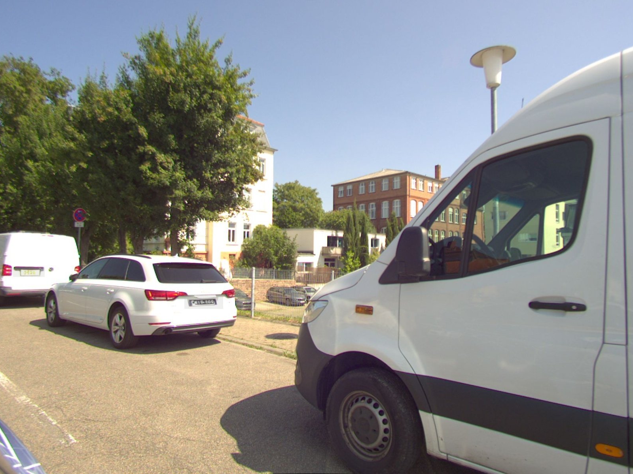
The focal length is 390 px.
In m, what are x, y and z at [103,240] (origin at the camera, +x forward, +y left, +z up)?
(21.94, 11.94, -0.18)

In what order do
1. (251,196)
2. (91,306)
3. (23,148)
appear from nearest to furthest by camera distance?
(91,306), (251,196), (23,148)

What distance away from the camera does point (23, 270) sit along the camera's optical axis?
33.2ft

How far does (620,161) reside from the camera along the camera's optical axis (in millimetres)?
1876

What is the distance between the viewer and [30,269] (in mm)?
10252

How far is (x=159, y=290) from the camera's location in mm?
5853

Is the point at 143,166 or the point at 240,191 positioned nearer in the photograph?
the point at 143,166

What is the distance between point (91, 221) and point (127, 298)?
14.7m

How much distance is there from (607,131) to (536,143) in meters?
0.32

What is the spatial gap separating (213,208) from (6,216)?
64.1ft

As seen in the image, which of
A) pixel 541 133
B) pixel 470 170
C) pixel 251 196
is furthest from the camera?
pixel 251 196

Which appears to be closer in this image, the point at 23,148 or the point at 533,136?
the point at 533,136

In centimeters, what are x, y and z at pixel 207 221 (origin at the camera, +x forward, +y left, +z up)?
(1288, 357, 49)

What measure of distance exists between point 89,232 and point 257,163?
1042 cm

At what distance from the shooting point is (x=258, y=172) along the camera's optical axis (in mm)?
14487

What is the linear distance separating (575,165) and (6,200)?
97.0 feet

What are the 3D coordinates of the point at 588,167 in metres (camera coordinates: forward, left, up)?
(2.04, -1.39, 0.35)

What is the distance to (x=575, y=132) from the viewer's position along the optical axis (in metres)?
2.04

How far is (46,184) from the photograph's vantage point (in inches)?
737

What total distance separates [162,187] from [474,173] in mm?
11351

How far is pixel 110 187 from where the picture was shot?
44.1 feet

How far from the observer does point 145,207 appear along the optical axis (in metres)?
13.9

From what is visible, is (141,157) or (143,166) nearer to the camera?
(143,166)
